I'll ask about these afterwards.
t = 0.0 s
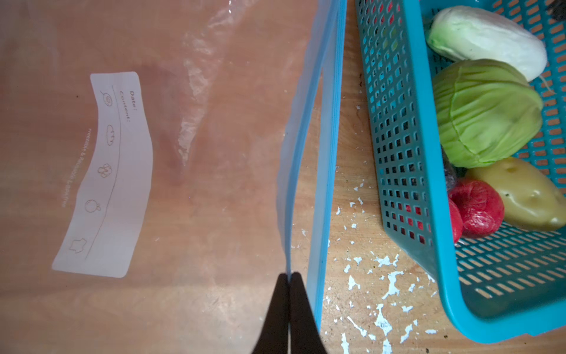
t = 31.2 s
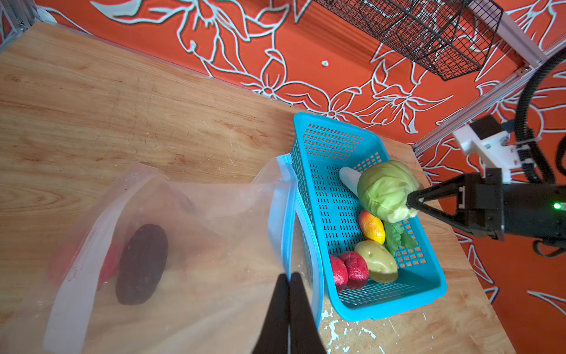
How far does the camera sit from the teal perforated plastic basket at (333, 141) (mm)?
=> 505
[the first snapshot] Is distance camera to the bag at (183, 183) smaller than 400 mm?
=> yep
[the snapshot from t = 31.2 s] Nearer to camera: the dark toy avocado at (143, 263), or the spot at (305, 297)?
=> spot at (305, 297)
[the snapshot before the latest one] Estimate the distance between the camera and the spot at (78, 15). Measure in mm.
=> 191
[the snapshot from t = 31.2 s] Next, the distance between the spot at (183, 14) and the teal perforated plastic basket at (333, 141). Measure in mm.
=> 431
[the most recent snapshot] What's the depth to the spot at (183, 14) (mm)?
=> 431
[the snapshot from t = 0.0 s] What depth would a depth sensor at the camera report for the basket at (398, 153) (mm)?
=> 178
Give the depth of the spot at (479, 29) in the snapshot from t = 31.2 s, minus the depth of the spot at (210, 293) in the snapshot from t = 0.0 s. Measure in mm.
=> 306
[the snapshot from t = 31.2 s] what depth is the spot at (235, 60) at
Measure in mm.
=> 518
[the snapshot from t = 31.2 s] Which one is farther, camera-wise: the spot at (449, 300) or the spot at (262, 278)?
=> spot at (449, 300)
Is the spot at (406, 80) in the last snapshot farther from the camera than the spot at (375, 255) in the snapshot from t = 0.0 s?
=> yep
